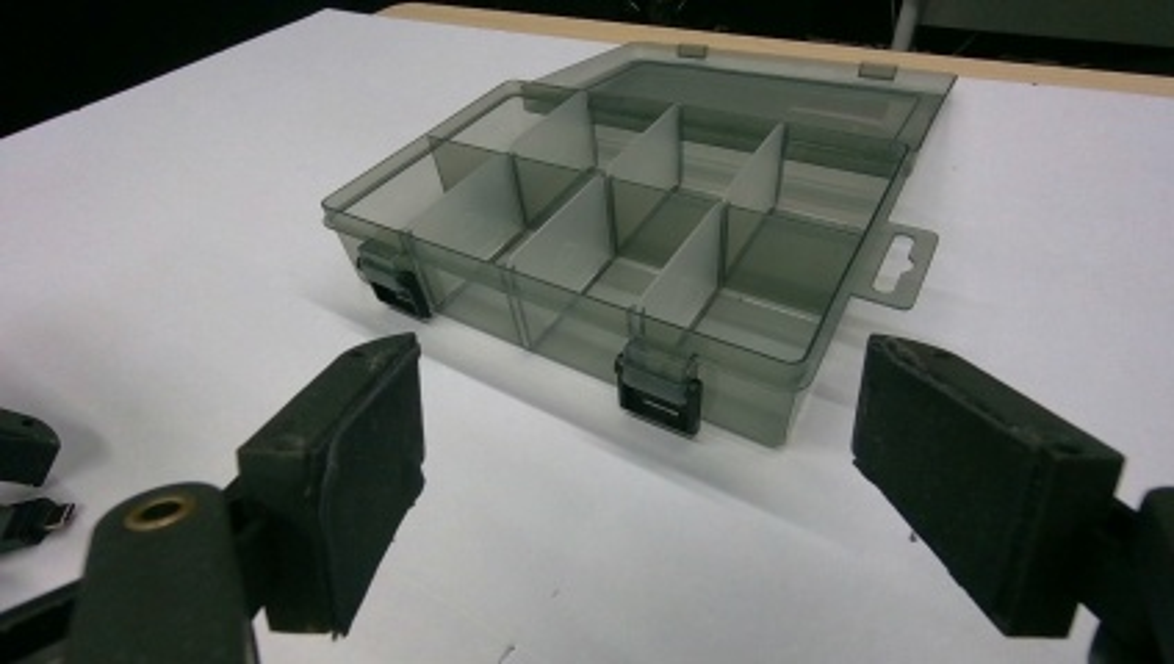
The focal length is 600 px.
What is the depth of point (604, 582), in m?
0.163
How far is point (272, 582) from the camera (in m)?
0.065
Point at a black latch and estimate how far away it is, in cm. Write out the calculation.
Pixel: (657, 380)
Opposite edges: (617, 374), (700, 398)
Apparent span = sqrt((700 - 617)^2 + (398 - 374)^2) = 86 px
Actual span: about 2.6 cm
Distance from the camera = focal length * actual span / apparent span = 600 * 2.6 / 86 = 18.1 cm
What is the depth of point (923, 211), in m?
0.263
